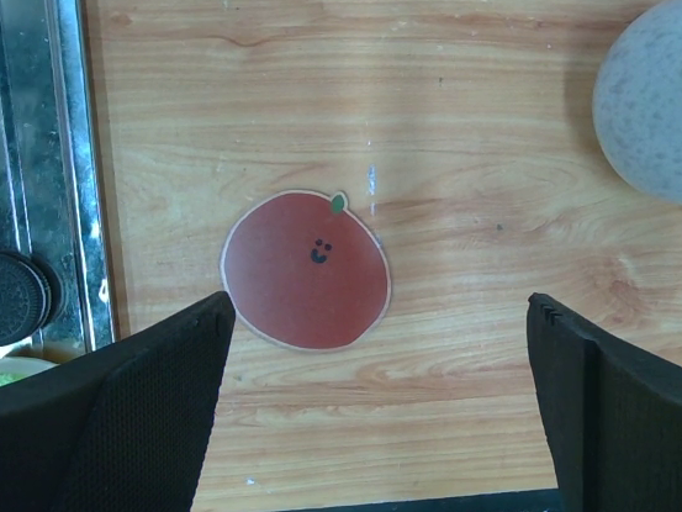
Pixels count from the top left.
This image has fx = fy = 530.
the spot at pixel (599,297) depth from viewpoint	27.7 centimetres.
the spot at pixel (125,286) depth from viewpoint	28.5 centimetres.
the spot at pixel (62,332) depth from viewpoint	28.8 centimetres.
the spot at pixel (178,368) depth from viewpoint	11.6 centimetres.
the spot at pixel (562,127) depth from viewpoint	26.5 centimetres.
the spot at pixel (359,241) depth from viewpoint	27.7 centimetres.
